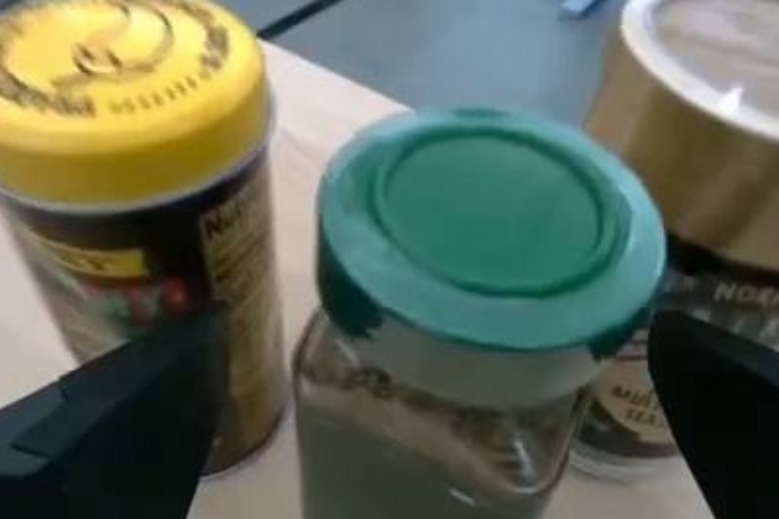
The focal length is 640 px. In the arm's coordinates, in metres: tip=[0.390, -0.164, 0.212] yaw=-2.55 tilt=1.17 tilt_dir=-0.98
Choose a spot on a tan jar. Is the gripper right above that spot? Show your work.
Tan jar: at (774, 185)
Going straight down, the gripper lands at: (445, 334)
Gap right in the picture ~ 0.048 m
Gap up in the picture ~ 0.007 m
Picture right, in the arm's axes = (cos(yaw), sin(yaw)) = (cos(-2.55), sin(-2.55)) = (-0.830, -0.558)
Picture up, in the arm's axes = (-sin(yaw), cos(yaw)) = (0.558, -0.830)
Move = gap right * picture right + gap up * picture up = 0.048 * (-0.830, -0.558) + 0.007 * (0.558, -0.830) = (-0.036, -0.033) m
Target = tip + move = (0.390, -0.164) + (-0.036, -0.033) = (0.354, -0.197) m
Distance to move = sqrt((-0.036)**2 + (-0.033)**2) = 0.049 m
Lined up (within 0.02 m)? 0.049 >= 0.02, so no
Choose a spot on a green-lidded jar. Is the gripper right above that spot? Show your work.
Green-lidded jar: at (470, 300)
Going straight down, the gripper lands at: (445, 334)
Gap right in the picture ~ -0.001 m
Gap up in the picture ~ -0.020 m, after correcting for the viewing angle (in raw pixels, the point is above the landing spot)
Picture right, in the arm's axes = (cos(yaw), sin(yaw)) = (cos(-2.55), sin(-2.55)) = (-0.830, -0.558)
Picture up, in the arm's axes = (-sin(yaw), cos(yaw)) = (0.558, -0.830)
Move = gap right * picture right + gap up * picture up = -0.001 * (-0.830, -0.558) + (-0.020) * (0.558, -0.830) = (-0.010, 0.017) m
Target = tip + move = (0.390, -0.164) + (-0.010, 0.017) = (0.380, -0.147) m
Distance to move = sqrt((-0.010)**2 + 0.017**2) = 0.01972 m
Lined up (within 0.02 m)? 0.01972 < 0.02, so yes
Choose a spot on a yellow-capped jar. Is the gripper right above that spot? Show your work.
Yellow-capped jar: at (118, 202)
Going straight down, the gripper lands at: (445, 334)
Gap right in the picture ~ -0.050 m
Gap up in the picture ~ 0.003 m
Picture right, in the arm's axes = (cos(yaw), sin(yaw)) = (cos(-2.55), sin(-2.55)) = (-0.830, -0.558)
Picture up, in the arm's axes = (-sin(yaw), cos(yaw)) = (0.558, -0.830)
Move = gap right * picture right + gap up * picture up = -0.050 * (-0.830, -0.558) + 0.003 * (0.558, -0.830) = (0.043, 0.025) m
Target = tip + move = (0.390, -0.164) + (0.043, 0.025) = (0.433, -0.139) m
Distance to move = sqrt(0.043**2 + 0.025**2) = 0.050 m
Lined up (within 0.02 m)? 0.050 >= 0.02, so no
